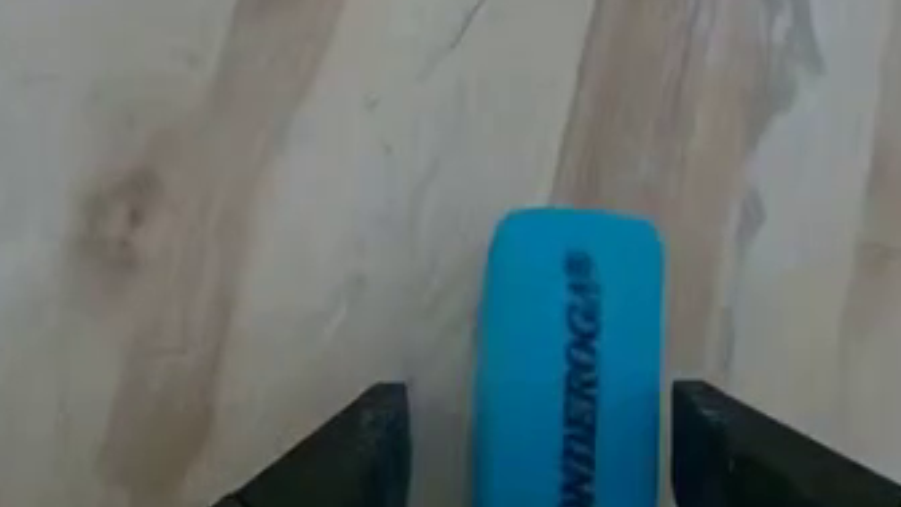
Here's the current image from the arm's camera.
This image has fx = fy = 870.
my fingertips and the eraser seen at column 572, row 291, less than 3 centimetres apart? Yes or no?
yes
